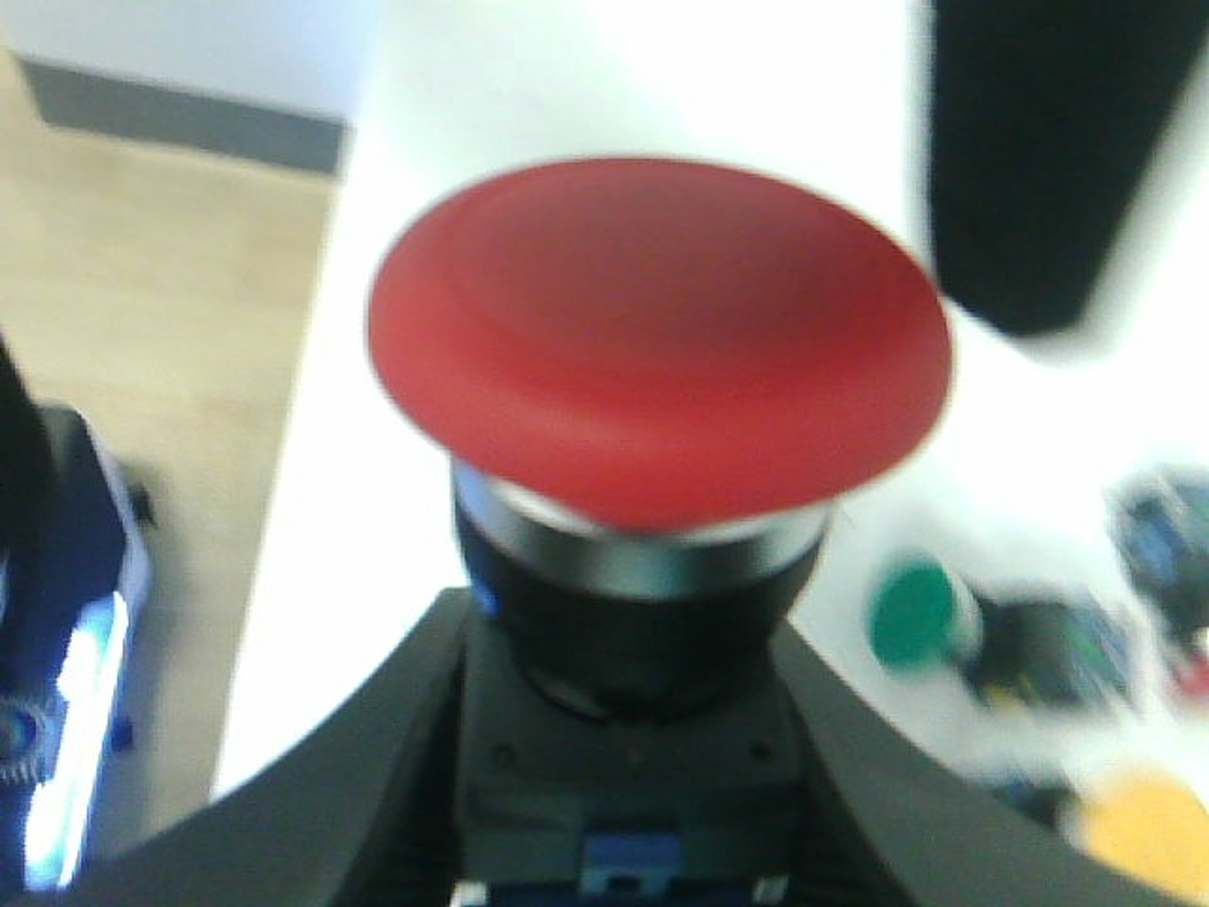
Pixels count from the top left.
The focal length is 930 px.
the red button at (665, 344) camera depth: 72 millimetres.
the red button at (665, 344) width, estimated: 49 millimetres.
